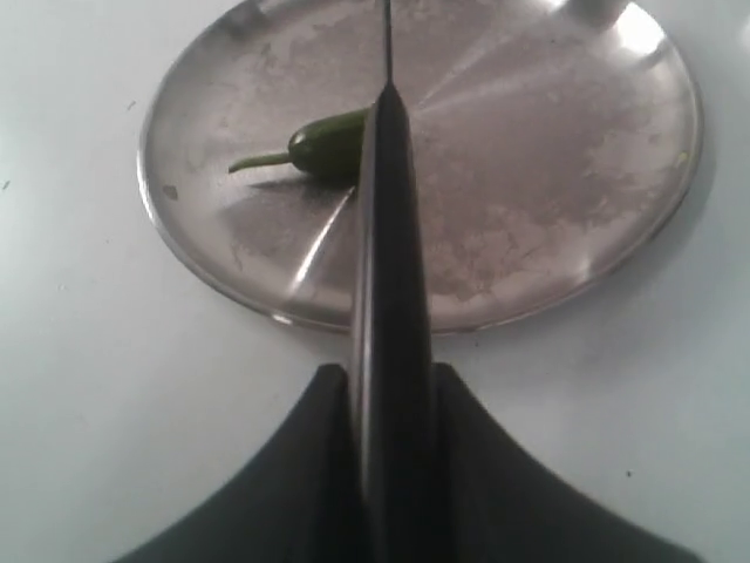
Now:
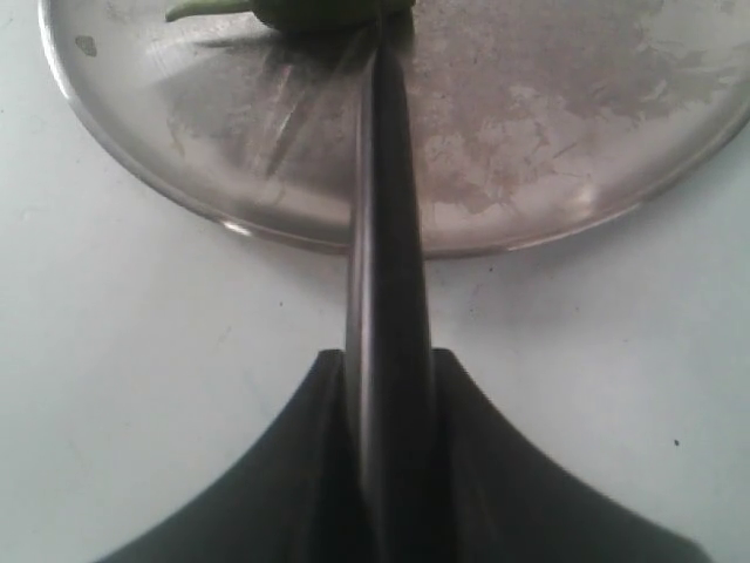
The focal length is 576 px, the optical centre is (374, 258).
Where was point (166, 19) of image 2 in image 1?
[229, 170]
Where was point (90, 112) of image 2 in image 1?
[175, 239]
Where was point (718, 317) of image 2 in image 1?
[656, 374]
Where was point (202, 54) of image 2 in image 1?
[254, 193]
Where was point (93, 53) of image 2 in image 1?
[175, 197]
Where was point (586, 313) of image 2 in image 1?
[552, 375]
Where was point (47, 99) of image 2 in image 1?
[138, 231]
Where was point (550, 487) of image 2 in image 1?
on the gripper
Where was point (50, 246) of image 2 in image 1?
[141, 341]
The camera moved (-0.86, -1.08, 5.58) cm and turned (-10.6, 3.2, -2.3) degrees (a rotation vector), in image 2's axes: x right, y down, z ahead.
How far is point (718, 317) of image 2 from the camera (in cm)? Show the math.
Same point in image 1: (656, 374)
Lens distortion: small
Corrected for the turn = (656, 374) rotated by (10.6, -3.2, 2.3) degrees = (609, 274)
Disparity in x = 609 − 718 = -109 px
Pixels from centre = 609 − 374 = 235 px
Depth = (focal length × move right − pixels from centre × move ahead) / disparity = (576 × (-0.86) − 235 × 5.58) / (-109) = (-495.36 − 1311.3) / (-109) = -1806.66 / (-109) = 16.6 cm
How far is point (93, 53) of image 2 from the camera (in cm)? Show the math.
Same point in image 1: (175, 197)
Lens distortion: small
Corrected for the turn = (175, 197) rotated by (10.6, -3.2, 2.3) degrees = (134, 74)
Disparity in x = 134 − 93 = 41 px
Pixels from centre = 134 − 374 = -240 px
Depth = (focal length × move right − pixels from centre × move ahead) / disparity = (576 × (-0.86) − (-240) × 5.58) / 41 = (-495.36 − (-1339.2)) / 41 = 843.84 / 41 = 20.6 cm
